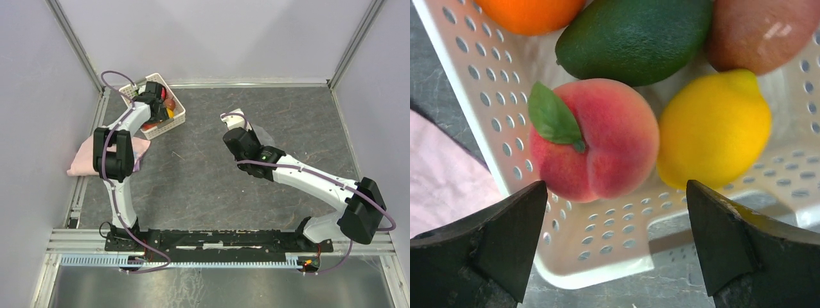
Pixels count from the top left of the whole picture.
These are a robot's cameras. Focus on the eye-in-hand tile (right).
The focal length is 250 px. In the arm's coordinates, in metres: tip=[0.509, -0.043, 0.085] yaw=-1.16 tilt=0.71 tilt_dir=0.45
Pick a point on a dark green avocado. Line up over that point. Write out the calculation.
Dark green avocado: at (634, 38)
Where the gripper would land: (614, 185)
Gap right in the image ≈ 0.011 m
Gap up in the image ≈ 0.083 m
Image right, in the arm's axes = (cos(yaw), sin(yaw)) = (cos(-1.16), sin(-1.16)) = (0.399, -0.917)
Image up, in the arm's axes = (-sin(yaw), cos(yaw)) = (0.917, 0.399)
Move = gap right · image right + gap up · image up = 0.011 · (0.399, -0.917) + 0.083 · (0.917, 0.399) = (0.081, 0.023) m
Goal = tip + move = (0.509, -0.043) + (0.081, 0.023) = (0.590, -0.020) m
Distance to move = √(0.081² + 0.023²) = 0.084 m
Already lined up (within 0.02 m)? 0.084 ≥ 0.02, so no
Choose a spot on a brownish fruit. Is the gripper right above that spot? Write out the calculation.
Brownish fruit: at (762, 33)
Where the gripper would land: (614, 185)
Gap right in the image ≈ 0.081 m
Gap up in the image ≈ 0.086 m
Image right, in the arm's axes = (cos(yaw), sin(yaw)) = (cos(-1.16), sin(-1.16)) = (0.399, -0.917)
Image up, in the arm's axes = (-sin(yaw), cos(yaw)) = (0.917, 0.399)
Move = gap right · image right + gap up · image up = 0.081 · (0.399, -0.917) + 0.086 · (0.917, 0.399) = (0.111, -0.040) m
Goal = tip + move = (0.509, -0.043) + (0.111, -0.040) = (0.620, -0.083) m
Distance to move = √(0.111² + (-0.040)²) = 0.118 m
Lined up (within 0.02 m)? 0.118 ≥ 0.02, so no
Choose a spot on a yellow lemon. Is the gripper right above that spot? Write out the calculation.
Yellow lemon: at (714, 131)
Where the gripper would land: (614, 185)
Gap right in the image ≈ 0.057 m
Gap up in the image ≈ 0.032 m
Image right, in the arm's axes = (cos(yaw), sin(yaw)) = (cos(-1.16), sin(-1.16)) = (0.399, -0.917)
Image up, in the arm's axes = (-sin(yaw), cos(yaw)) = (0.917, 0.399)
Move = gap right · image right + gap up · image up = 0.057 · (0.399, -0.917) + 0.032 · (0.917, 0.399) = (0.052, -0.040) m
Goal = tip + move = (0.509, -0.043) + (0.052, -0.040) = (0.561, -0.083) m
Distance to move = √(0.052² + (-0.040)²) = 0.066 m
Lined up (within 0.02 m)? 0.066 ≥ 0.02, so no
